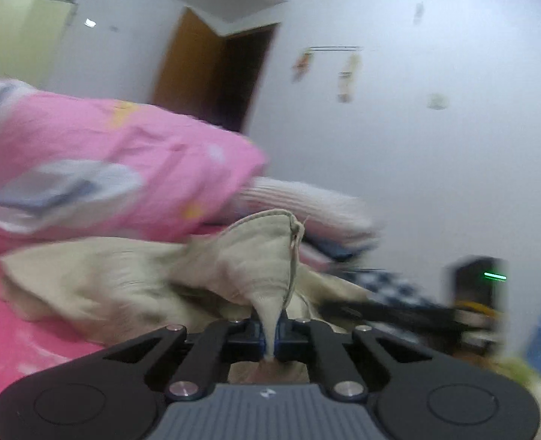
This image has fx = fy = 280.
What depth would a depth sensor at the camera report for the point at <227, 111>?
=> 2.69 m
Please tell me the depth of the point at <355, 258> as seen from the camera.
=> 0.65 m
How far away does the point at <252, 350> sit from the point where this was shot?
=> 0.10 m
